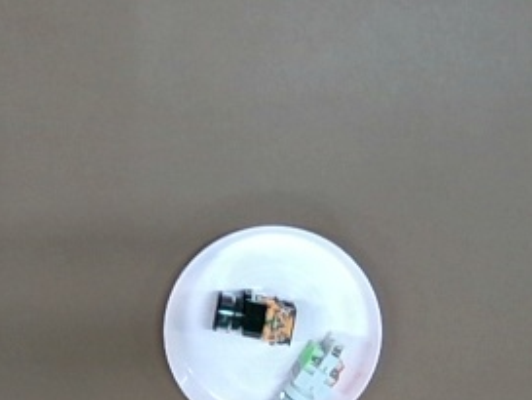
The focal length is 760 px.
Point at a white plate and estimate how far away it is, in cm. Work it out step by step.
Location: (232, 373)
Endpoints: (164, 331), (380, 331)
Size in pixels = 380 - 164 = 216 px
Actual size ≈ 18.4 cm
Depth = focal length × actual size / size in pixels = 760 × 18.4 / 216 = 64.7 cm
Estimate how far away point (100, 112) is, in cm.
63.4
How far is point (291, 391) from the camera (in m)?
0.635
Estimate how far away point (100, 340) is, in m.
0.662
